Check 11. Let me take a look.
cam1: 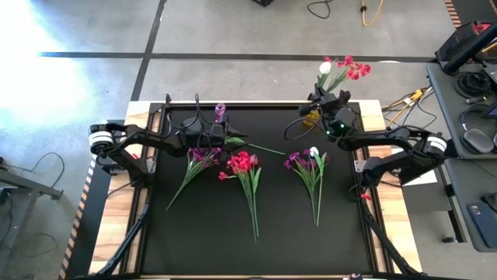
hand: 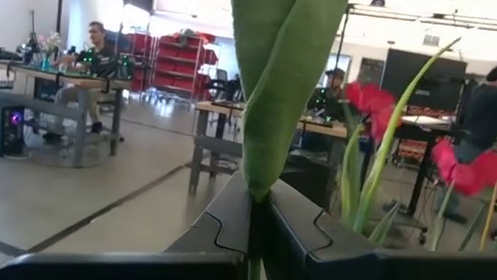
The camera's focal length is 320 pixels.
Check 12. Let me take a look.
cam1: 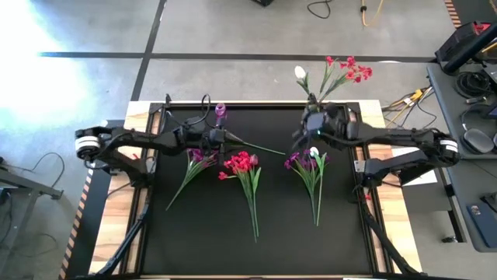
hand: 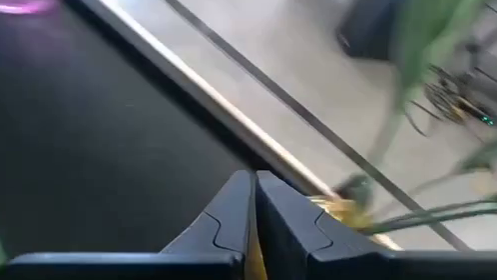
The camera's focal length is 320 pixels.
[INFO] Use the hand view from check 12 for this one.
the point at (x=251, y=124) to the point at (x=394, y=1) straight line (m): 1.83
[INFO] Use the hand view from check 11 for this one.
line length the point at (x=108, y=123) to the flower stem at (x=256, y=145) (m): 3.71
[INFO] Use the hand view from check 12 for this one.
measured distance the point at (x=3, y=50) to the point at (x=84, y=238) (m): 0.22
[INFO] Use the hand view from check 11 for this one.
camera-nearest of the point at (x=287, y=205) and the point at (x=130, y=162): point at (x=287, y=205)
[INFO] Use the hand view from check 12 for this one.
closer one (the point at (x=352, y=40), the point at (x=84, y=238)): point at (x=84, y=238)
